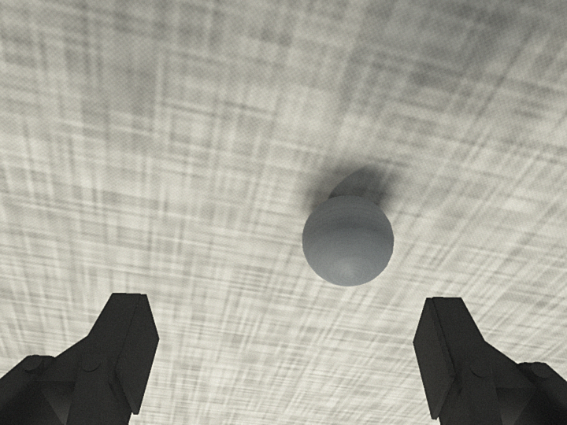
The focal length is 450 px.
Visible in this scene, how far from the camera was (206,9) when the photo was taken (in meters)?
0.150

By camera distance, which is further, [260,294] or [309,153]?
[260,294]

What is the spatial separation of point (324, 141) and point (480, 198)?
3.15 inches

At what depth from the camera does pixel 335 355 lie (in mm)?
299

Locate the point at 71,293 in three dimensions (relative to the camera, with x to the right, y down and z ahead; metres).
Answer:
(-0.122, 0.046, 0.256)

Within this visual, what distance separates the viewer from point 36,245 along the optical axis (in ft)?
0.751

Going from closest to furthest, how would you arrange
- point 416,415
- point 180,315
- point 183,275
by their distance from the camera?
point 183,275 → point 180,315 → point 416,415

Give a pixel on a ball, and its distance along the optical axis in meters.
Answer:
(347, 241), 0.176 meters

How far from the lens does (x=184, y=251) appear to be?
23.1 cm

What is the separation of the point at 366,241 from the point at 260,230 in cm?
6.2

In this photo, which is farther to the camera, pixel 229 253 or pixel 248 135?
pixel 229 253

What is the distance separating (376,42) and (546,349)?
24.4 centimetres

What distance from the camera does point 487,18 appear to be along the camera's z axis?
151 mm

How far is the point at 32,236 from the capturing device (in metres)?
0.225

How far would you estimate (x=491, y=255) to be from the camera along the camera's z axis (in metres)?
0.231

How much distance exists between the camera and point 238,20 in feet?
0.499

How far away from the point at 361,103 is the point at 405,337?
17.1cm

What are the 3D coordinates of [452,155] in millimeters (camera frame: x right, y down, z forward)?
(71, -24, 189)
